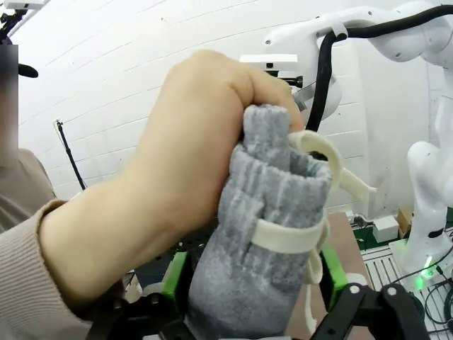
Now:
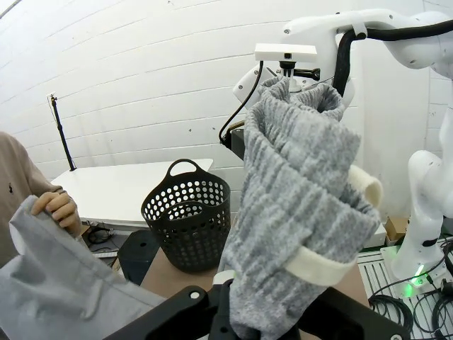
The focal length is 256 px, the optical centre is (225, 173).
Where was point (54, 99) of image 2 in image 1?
[60, 124]
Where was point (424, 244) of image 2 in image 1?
[430, 235]
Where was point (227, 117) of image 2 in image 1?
hidden
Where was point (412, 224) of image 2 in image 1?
[416, 216]
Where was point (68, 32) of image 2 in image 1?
[67, 57]
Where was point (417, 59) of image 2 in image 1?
[403, 51]
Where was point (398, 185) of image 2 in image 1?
[407, 176]
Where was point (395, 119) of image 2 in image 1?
[396, 111]
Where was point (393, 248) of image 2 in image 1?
[402, 241]
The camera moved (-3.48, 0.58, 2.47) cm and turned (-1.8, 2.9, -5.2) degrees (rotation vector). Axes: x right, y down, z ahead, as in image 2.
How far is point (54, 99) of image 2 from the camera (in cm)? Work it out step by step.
Match in image 1: (60, 124)
Lens distortion: too large to triangulate
Depth by eye ≈ 147.0 cm
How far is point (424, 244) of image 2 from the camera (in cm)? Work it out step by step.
Match in image 1: (430, 235)
Lens distortion: too large to triangulate
Depth by eye ≈ 55.8 cm
